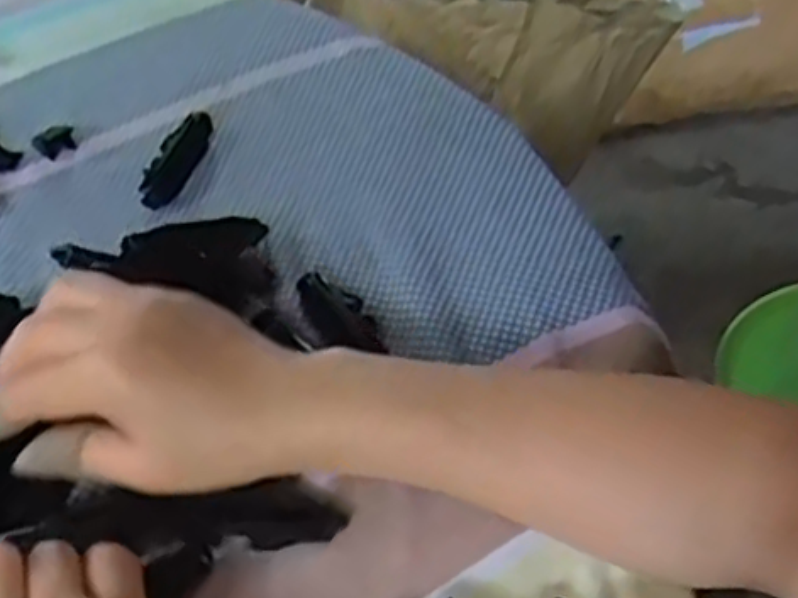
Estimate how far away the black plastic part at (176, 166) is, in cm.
58.1
